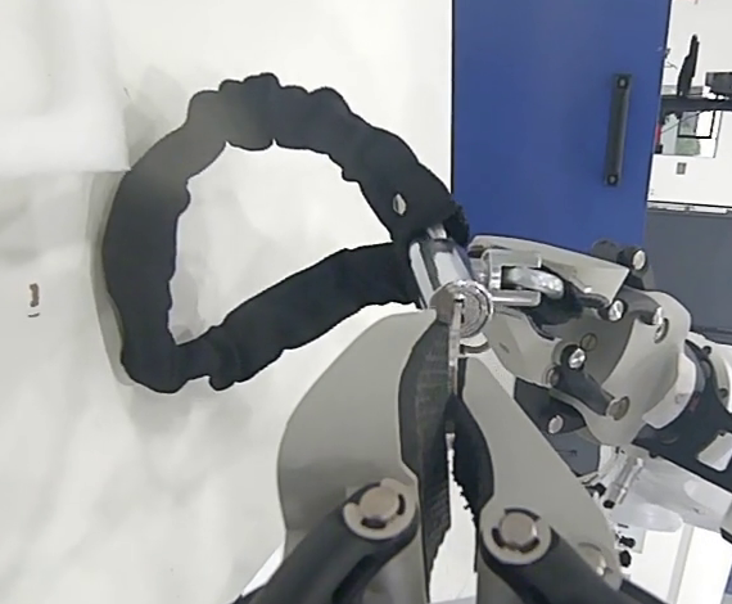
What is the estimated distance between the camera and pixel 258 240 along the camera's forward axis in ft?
1.17

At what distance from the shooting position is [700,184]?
5407 millimetres

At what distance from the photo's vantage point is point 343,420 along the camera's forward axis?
107mm

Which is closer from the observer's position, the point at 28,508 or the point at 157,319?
the point at 28,508

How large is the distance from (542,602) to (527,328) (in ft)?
0.57

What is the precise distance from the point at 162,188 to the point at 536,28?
69.8cm

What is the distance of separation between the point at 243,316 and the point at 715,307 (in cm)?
396.9

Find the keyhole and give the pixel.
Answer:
[470,309]

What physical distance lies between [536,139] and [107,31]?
720mm

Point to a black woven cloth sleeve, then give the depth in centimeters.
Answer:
[272,112], 24.9 centimeters

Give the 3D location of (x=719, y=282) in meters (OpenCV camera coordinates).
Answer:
(2.166, -0.140, 3.533)

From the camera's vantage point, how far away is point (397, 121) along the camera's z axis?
0.53 metres

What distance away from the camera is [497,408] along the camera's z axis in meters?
0.11

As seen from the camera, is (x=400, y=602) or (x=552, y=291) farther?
(x=552, y=291)

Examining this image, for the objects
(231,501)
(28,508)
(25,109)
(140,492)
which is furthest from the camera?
(231,501)

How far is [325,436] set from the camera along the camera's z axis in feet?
0.35

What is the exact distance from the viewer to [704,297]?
11.771ft

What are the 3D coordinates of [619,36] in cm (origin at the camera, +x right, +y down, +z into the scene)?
(31.9, -33.6, 76.7)

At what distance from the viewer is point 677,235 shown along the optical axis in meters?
3.59
